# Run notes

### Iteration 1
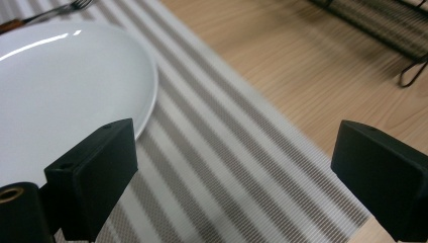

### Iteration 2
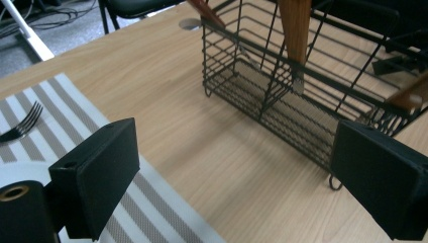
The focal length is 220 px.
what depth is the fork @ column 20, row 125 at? 28.1 cm
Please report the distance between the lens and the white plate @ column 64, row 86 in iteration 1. 21.2 cm
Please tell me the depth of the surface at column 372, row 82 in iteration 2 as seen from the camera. 34.8 cm
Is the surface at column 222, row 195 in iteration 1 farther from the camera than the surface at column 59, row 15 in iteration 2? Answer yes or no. No
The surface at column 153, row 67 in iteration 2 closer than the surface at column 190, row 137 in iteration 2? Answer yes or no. No
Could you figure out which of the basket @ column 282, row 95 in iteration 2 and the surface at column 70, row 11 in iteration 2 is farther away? The surface at column 70, row 11 in iteration 2
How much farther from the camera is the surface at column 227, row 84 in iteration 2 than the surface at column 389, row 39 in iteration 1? 13.4 cm
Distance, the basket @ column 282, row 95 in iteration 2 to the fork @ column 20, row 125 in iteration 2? 35.3 cm
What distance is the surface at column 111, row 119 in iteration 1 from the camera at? 19.3 cm
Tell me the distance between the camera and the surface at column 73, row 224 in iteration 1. 6.2 cm
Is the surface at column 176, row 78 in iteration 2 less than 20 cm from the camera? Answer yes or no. No
